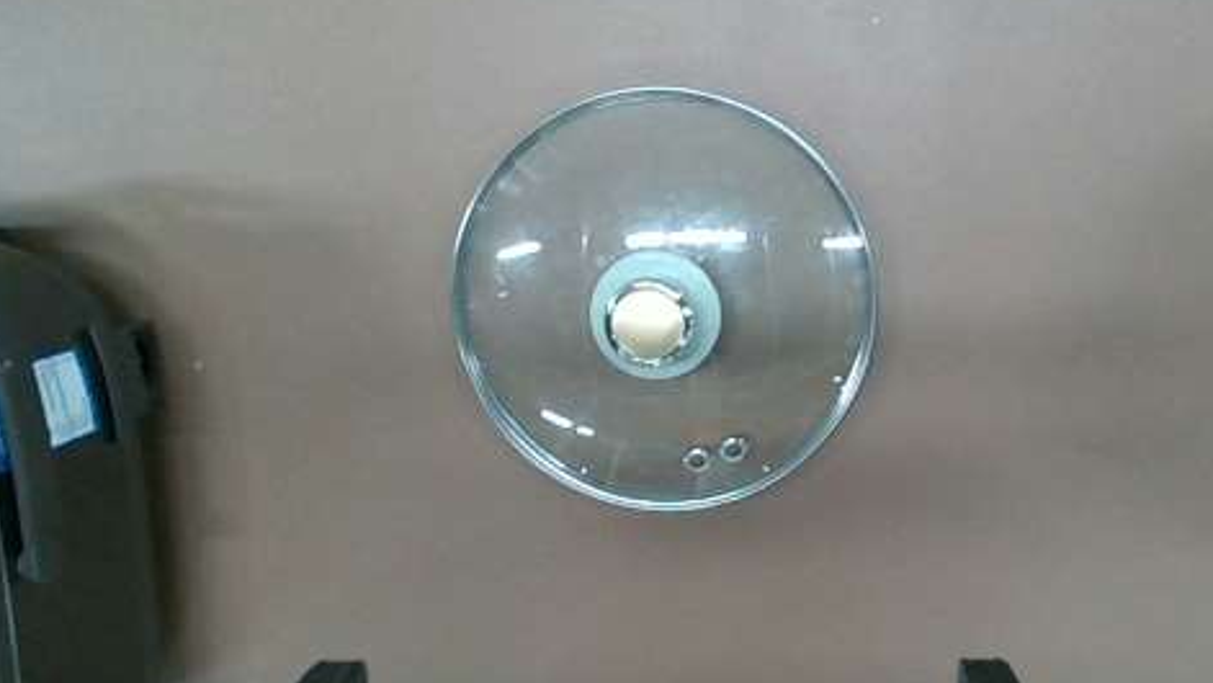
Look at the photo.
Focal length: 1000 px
The true width of the lid @ (665, 274) is 238 millimetres.
The distance from the camera to the lid @ (665, 274) comes out to 526 millimetres.
